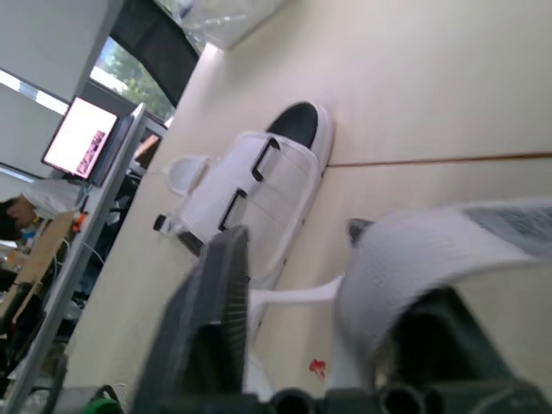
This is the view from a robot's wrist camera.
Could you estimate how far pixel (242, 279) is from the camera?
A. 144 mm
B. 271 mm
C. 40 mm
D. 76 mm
D
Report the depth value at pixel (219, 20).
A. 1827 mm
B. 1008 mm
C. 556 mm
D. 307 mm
C
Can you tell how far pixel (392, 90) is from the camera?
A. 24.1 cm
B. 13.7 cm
A
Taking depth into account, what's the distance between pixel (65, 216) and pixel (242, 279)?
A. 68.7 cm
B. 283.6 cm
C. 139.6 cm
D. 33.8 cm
C
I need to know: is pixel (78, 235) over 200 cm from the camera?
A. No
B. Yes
A
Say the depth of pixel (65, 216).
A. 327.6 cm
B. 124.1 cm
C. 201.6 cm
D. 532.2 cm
B
